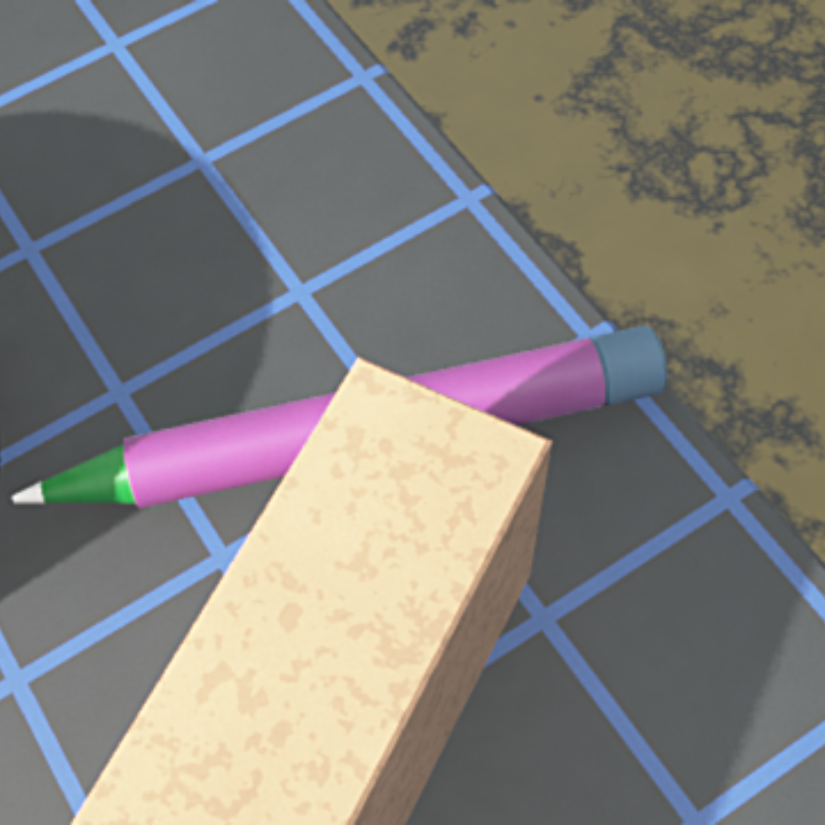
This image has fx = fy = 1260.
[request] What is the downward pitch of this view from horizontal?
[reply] 62°
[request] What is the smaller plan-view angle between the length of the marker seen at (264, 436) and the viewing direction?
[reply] 79°
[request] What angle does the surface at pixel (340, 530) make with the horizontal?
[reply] 0°
